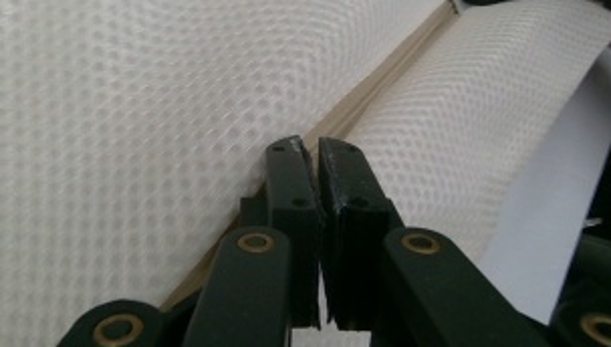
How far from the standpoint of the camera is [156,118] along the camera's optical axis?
0.13 metres

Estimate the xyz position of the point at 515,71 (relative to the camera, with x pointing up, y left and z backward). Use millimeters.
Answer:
(43, -89, -193)

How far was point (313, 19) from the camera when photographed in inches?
6.29

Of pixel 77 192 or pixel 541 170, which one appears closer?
pixel 77 192

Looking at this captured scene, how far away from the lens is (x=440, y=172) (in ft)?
0.50

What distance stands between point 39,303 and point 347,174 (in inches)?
2.80

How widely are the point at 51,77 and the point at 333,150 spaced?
0.08m

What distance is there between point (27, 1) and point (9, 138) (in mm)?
38

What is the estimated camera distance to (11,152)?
105mm

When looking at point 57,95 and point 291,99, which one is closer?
point 57,95

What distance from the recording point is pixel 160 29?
135 mm

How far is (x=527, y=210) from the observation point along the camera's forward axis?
9.48 inches

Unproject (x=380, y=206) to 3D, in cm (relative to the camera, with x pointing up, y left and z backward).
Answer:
(-0.6, -1.4, -8.2)

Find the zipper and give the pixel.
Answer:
[388,79]

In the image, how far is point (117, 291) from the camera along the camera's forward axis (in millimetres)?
94

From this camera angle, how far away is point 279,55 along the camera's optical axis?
0.480 feet

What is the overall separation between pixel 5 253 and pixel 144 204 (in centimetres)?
3.6

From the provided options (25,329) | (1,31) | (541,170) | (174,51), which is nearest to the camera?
(25,329)
